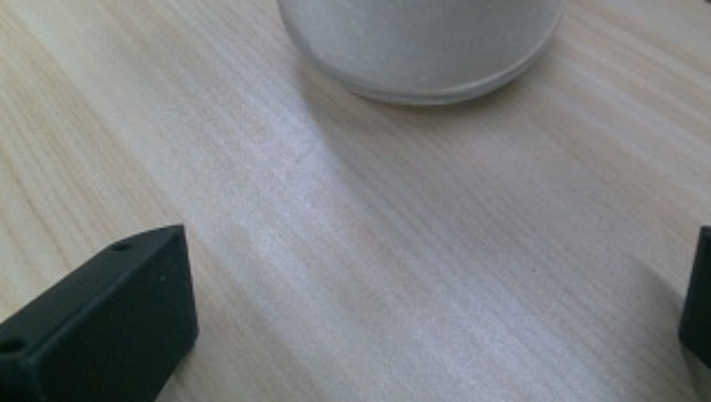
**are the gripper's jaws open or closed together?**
the jaws are open, with a wide gap between them.

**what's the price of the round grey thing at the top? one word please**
unknown

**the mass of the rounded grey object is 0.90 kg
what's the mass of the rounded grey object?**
its mass is 0.90 kg.

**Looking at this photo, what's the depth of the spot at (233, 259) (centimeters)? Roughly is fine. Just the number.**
14

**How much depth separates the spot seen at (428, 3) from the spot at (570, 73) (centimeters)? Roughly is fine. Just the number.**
4

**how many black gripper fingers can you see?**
there are two black gripper fingers in view.

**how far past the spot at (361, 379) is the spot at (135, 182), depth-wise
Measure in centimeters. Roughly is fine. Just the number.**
3

